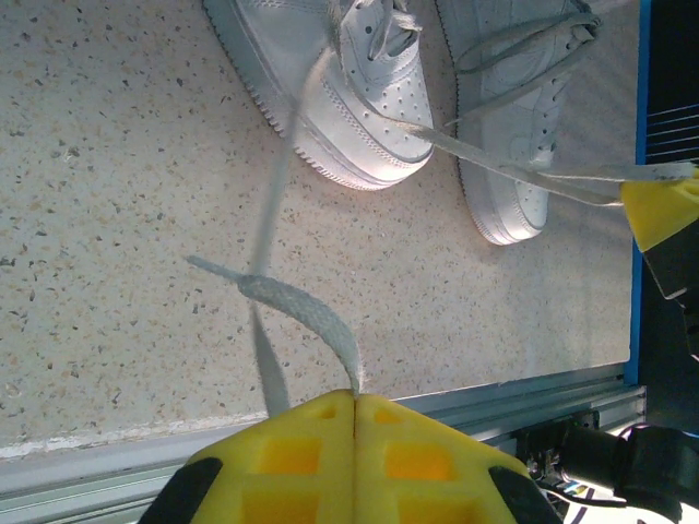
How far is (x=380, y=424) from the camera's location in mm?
75

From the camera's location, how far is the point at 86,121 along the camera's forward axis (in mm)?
202

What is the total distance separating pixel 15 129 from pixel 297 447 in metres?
0.200

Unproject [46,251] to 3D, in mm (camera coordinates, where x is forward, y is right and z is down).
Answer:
(192, -139, -4)

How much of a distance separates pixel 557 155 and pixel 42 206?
0.520 metres

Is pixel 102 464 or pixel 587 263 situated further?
pixel 587 263

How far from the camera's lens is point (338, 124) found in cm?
25.0

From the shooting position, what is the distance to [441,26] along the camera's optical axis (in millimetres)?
373

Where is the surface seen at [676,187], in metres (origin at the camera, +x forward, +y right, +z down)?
(0.207, 0.161, -0.036)

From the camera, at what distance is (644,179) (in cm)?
21.4

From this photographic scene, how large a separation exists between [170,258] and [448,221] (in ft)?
0.788

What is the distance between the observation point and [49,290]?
7.59 inches

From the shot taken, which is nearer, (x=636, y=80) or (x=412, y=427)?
(x=412, y=427)

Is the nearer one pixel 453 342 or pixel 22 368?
pixel 22 368

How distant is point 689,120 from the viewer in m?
0.711

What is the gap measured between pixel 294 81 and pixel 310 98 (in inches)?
0.50

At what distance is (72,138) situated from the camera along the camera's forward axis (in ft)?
0.652

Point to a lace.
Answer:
[317,317]
